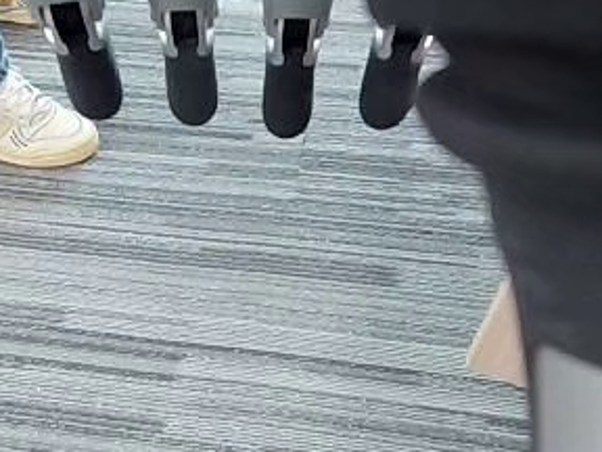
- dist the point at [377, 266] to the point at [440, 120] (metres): 0.583
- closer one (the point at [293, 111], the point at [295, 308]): point at [293, 111]
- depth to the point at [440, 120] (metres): 0.072
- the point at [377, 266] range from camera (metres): 0.650
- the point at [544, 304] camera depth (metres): 0.073
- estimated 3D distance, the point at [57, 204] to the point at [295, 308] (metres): 0.294
